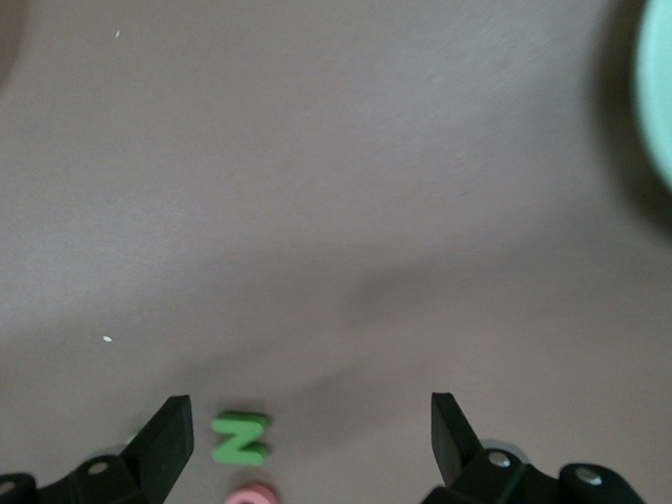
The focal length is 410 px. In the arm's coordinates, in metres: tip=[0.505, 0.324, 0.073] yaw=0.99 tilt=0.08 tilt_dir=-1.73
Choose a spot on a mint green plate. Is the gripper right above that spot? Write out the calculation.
Mint green plate: pixel (654, 49)
Spot straight below the gripper: (328, 334)
Gap right in the picture ≈ 0.159 m
Gap up in the picture ≈ 0.148 m
Picture right, in the arm's axes = (cos(yaw), sin(yaw)) = (cos(0.99), sin(0.99)) = (0.549, 0.836)
Picture up, in the arm's axes = (-sin(yaw), cos(yaw)) = (-0.836, 0.549)
Move = gap right * picture right + gap up * picture up = 0.159 * (0.549, 0.836) + 0.148 * (-0.836, 0.549) = (-0.036, 0.214) m
Goal = tip + move = (0.505, 0.324) + (-0.036, 0.214) = (0.469, 0.538) m
Length of the move = sqrt((-0.036)^2 + 0.214^2) = 0.217 m
Lined up (within 0.02 m)? 0.217 >= 0.02, so no
